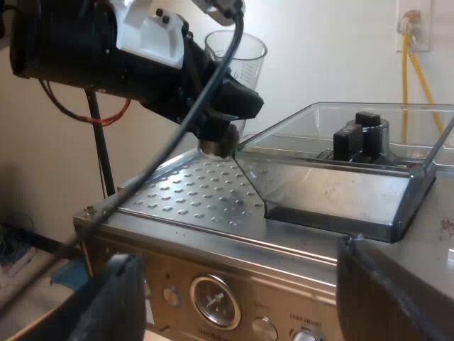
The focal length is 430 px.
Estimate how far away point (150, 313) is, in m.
0.368
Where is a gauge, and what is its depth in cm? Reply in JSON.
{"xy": [215, 302], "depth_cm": 31.6}
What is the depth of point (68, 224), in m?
2.283
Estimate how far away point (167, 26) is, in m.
0.311
